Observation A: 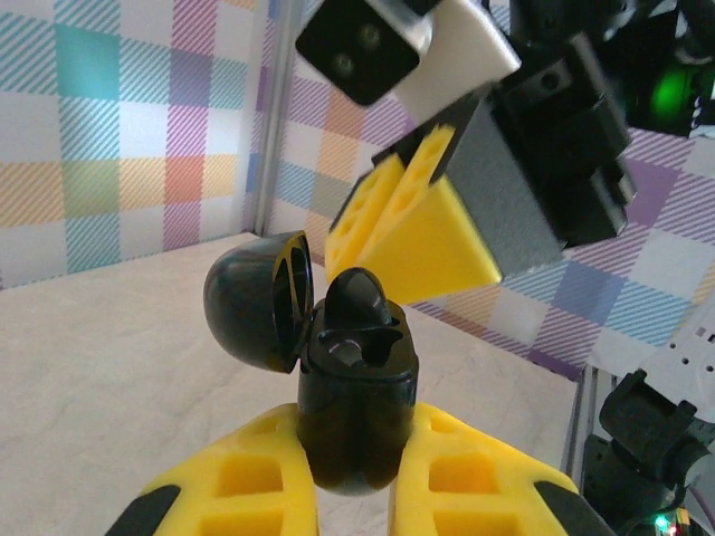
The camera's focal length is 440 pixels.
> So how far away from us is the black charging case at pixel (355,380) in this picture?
65 mm or so.
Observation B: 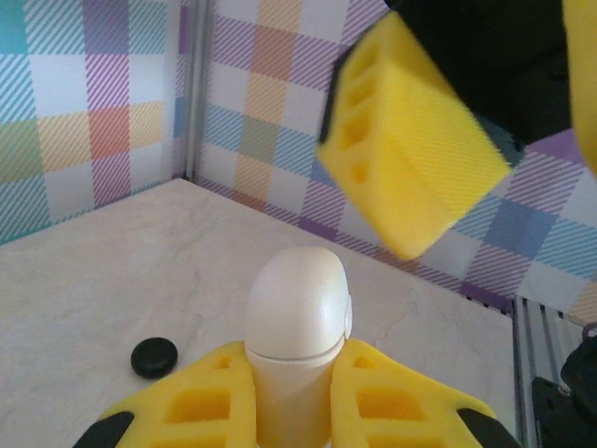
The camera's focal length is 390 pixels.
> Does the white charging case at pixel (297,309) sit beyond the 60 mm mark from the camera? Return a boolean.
True
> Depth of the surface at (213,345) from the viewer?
I'd estimate 472 mm.
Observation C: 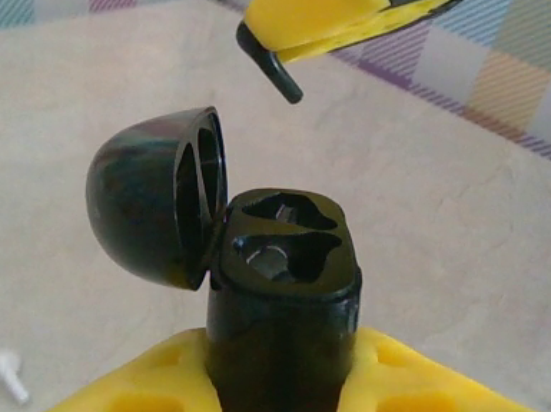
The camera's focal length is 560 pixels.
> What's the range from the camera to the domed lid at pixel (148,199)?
About 68 mm.
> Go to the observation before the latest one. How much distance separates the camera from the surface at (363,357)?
The camera is 80 mm from the surface at (363,357).
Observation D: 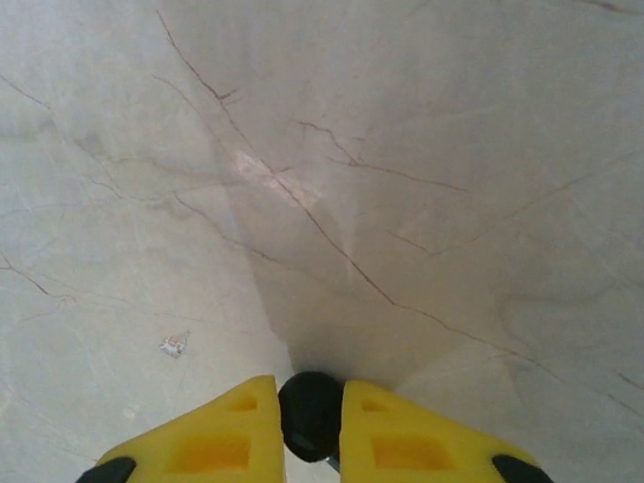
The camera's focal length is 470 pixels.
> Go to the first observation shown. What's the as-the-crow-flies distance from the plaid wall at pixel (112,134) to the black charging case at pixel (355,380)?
Roughly 739 mm.
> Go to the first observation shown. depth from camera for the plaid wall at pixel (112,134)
The plaid wall at pixel (112,134) sits about 666 mm away.
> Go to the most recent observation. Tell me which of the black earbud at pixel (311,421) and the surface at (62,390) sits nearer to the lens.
the black earbud at pixel (311,421)
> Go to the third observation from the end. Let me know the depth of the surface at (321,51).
715 mm, roughly.
